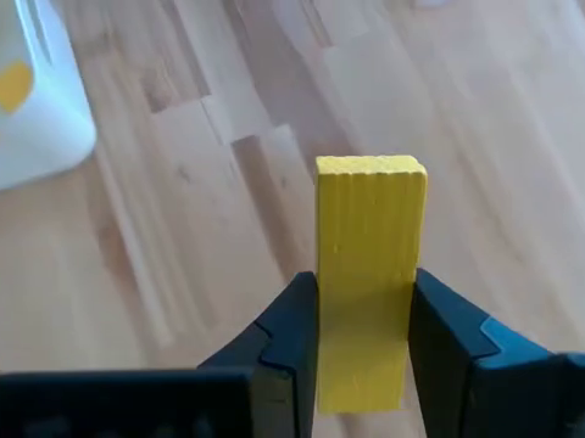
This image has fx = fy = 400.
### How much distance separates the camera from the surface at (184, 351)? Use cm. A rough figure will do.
roughly 26 cm

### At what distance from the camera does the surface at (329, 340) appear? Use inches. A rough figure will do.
roughly 4 in

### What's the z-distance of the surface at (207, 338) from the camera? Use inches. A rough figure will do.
roughly 10 in

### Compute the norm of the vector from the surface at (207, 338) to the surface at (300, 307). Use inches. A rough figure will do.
roughly 8 in

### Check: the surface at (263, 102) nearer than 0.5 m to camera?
yes

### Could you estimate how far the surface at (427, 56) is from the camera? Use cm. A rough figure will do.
roughly 30 cm

